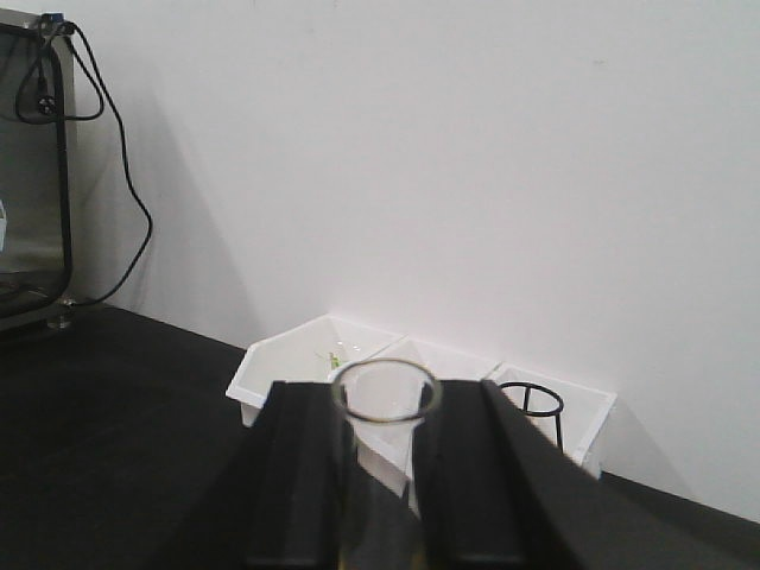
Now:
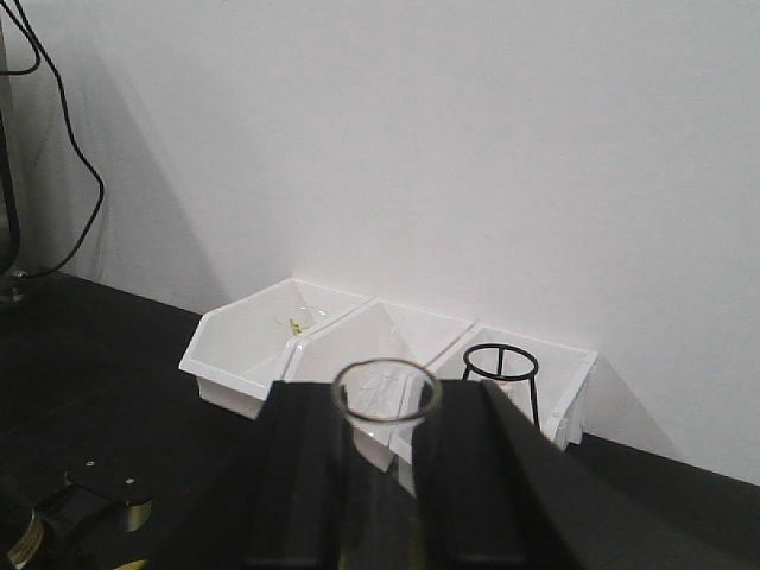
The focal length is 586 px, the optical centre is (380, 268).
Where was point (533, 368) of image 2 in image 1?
[559, 406]
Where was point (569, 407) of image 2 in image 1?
[592, 443]
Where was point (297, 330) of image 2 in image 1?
[336, 363]
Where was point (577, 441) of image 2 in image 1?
[597, 476]
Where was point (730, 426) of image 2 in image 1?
[740, 467]
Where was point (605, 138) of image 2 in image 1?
[625, 199]
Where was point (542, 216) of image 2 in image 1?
[566, 267]
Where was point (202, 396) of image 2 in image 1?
[245, 422]
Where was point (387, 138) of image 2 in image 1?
[425, 191]
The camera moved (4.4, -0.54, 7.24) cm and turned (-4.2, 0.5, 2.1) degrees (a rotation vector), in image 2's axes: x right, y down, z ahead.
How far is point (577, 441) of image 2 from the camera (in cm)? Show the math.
Same point in image 1: (597, 476)
Lens distortion: small
Without the rotation = (597, 476) rotated by (4.2, -0.5, -2.1) degrees = (593, 421)
Disparity in y = 421 - 441 = -20 px
Pixels from centre = 421 - 268 = 153 px
Depth = (focal length × move down - pixels from centre × move ahead) / disparity = (586 × (-0.54) - 153 × 7.24) / (-20) = (-316.44 - 1107.72) / (-20) = -1424.16 / (-20) = 71.2 cm
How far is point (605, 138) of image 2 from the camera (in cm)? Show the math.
Same point in image 1: (625, 199)
Lens distortion: small
Without the rotation = (625, 199) rotated by (4.2, -0.5, -2.1) degrees = (618, 146)
Disparity in x = 618 - 605 = 13 px
Pixels from centre = 618 - 380 = 238 px
Depth = (focal length × move right - pixels from centre × move ahead) / disparity = (586 × 4.4 - 238 × 7.24) / 13 = (2578.4 - 1723.12) / 13 = 855.28 / 13 = 65.8 cm
